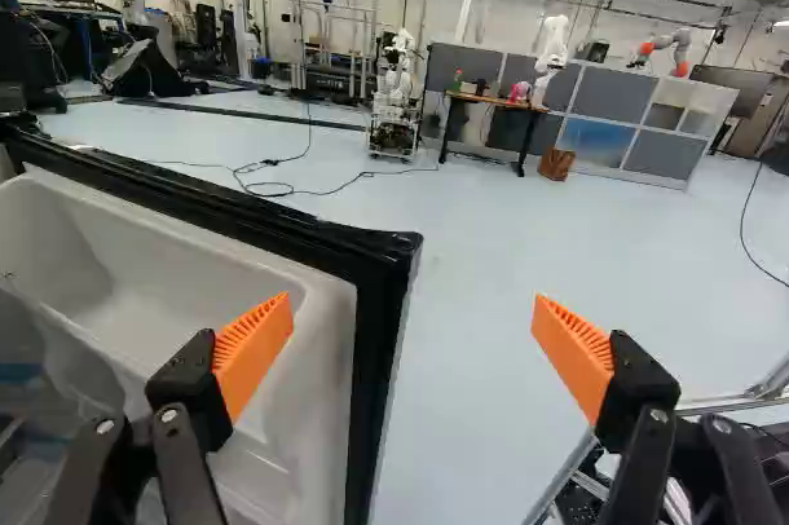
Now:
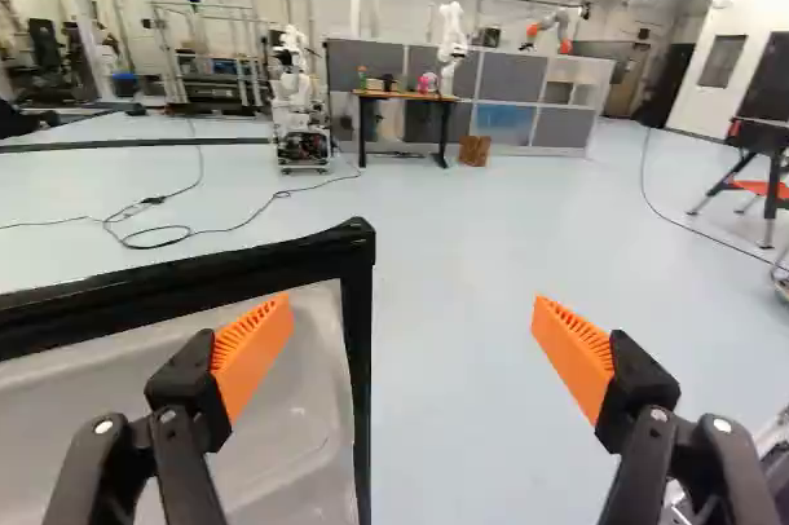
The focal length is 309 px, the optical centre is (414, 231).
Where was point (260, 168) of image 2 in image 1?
[353, 150]
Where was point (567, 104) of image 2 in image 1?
[673, 130]
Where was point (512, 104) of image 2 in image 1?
[608, 122]
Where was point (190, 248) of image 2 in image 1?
[290, 203]
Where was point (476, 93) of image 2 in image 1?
[569, 107]
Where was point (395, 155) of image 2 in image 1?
[474, 158]
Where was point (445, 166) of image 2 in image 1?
[522, 175]
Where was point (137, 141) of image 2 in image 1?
[264, 115]
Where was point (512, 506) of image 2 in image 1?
[505, 459]
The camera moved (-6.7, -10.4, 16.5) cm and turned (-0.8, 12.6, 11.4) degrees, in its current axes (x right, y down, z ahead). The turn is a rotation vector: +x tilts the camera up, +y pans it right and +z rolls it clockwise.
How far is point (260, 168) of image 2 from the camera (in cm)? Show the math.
Same point in image 1: (353, 150)
Lens distortion: small
Without the rotation = (353, 150) rotated by (0.8, -12.6, -11.4) degrees = (261, 161)
Disparity in y = 161 − 168 = -7 px, too small to triangulate
Estimated depth ≈ 301.7 cm
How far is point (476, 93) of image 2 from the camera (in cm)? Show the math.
Same point in image 1: (569, 107)
Lens distortion: small
Without the rotation = (569, 107) rotated by (0.8, -12.6, -11.4) degrees = (467, 91)
Disparity in x = 467 − 476 = -9 px, too small to triangulate
Estimated depth ≈ 363.3 cm
